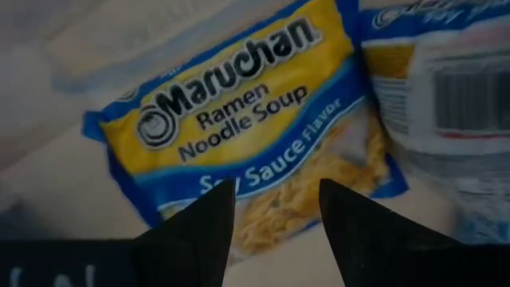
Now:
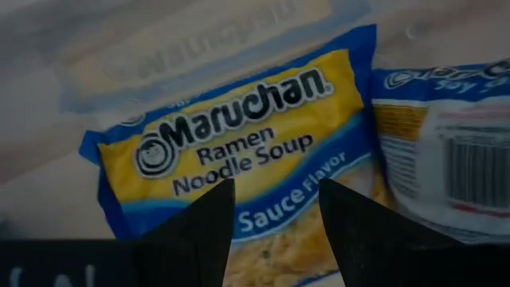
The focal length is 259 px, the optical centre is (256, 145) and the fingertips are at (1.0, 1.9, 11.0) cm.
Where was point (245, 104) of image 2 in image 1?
[236, 64]
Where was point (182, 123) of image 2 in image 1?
[177, 92]
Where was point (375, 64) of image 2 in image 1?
[362, 5]
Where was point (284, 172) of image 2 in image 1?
[283, 126]
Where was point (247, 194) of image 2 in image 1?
[250, 151]
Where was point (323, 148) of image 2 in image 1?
[318, 98]
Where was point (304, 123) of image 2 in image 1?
[297, 75]
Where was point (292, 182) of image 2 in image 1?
[292, 134]
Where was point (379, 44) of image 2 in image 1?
out of view
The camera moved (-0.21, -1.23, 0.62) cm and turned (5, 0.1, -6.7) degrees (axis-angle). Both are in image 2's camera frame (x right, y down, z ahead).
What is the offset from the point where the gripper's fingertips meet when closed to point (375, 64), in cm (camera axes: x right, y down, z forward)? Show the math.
In image 1: (362, 5)
Lens distortion: small, but the point shifts too little to triangulate reliably
Depth ≈ 14.5 cm
Right of the camera = (x - centre x) * depth / focal length = (375 - 256) * 14.5 / 259 = 6.7 cm
Down from the camera = (y - centre y) * depth / focal length = (64 - 145) * 14.5 / 259 = -4.5 cm
Offset = (right, down, depth) - fingertips = (6.7, -4.5, 14.5) - (1.0, 1.9, 11.0) = (5.7, -6.4, 3.5) cm
Between the fingers? no
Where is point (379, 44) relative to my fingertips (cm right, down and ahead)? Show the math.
In image 1: out of view, so can't triangulate
Depth ≈ 14.2 cm
Right of the camera = (x - centre x) * depth / focal length = (379 - 256) * 14.2 / 259 = 6.7 cm
Down from the camera = (y - centre y) * depth / focal length = (44 - 145) * 14.2 / 259 = -5.5 cm
Offset = (right, down, depth) - fingertips = (6.7, -5.5, 14.2) - (1.0, 1.9, 11.0) = (5.7, -7.4, 3.2) cm
Between the fingers? no
